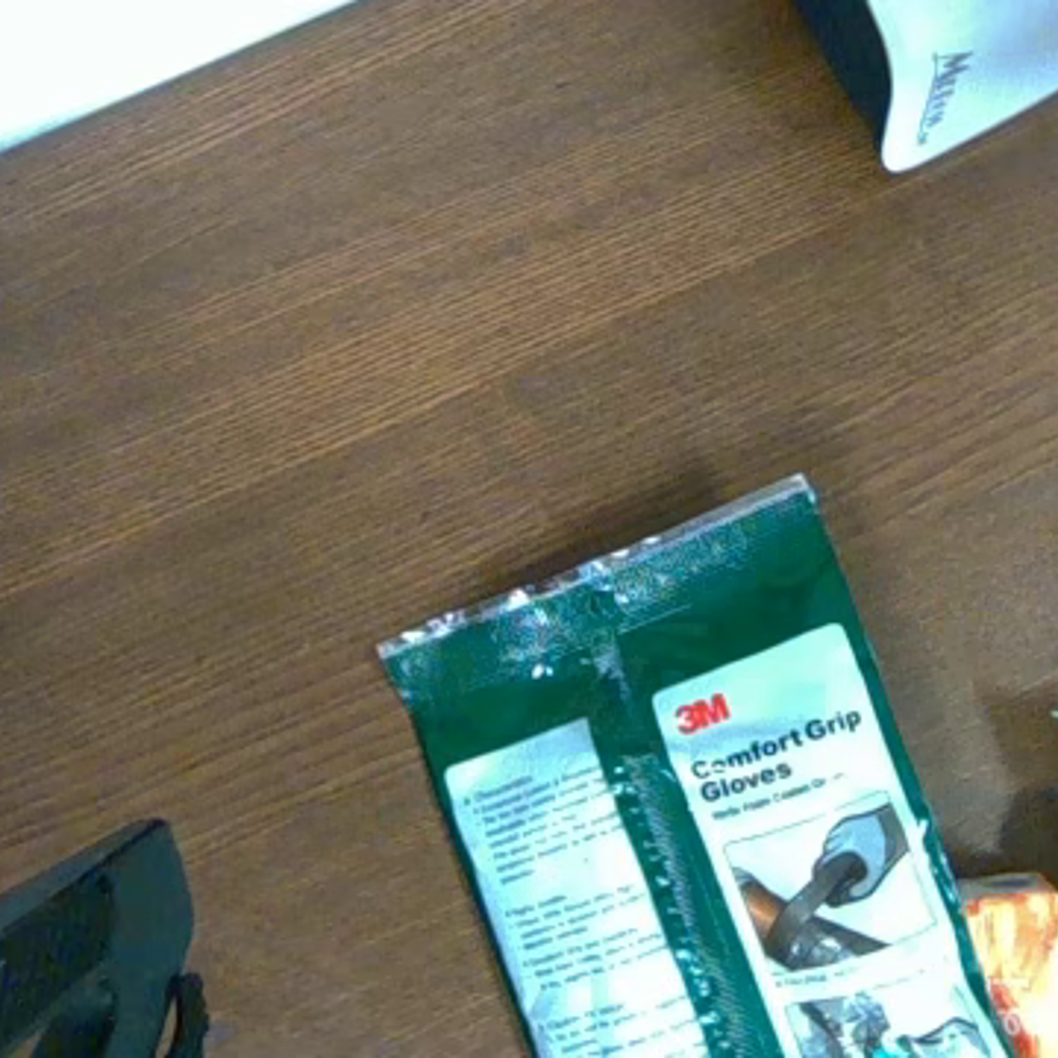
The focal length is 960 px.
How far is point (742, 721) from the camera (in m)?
0.274
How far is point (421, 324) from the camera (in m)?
0.321
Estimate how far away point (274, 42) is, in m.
0.335
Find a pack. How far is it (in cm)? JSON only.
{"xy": [692, 821], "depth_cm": 27.3}
